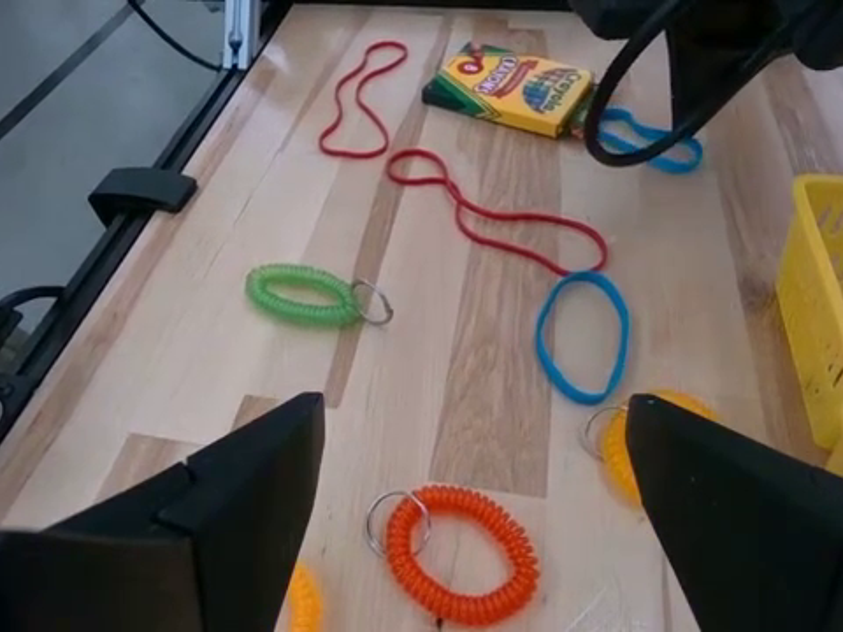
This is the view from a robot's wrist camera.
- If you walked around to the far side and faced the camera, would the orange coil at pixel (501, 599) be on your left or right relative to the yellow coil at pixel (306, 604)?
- Left
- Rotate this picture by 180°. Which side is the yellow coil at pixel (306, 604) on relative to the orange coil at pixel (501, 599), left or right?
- Right
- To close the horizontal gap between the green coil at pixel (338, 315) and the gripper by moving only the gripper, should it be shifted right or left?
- Left
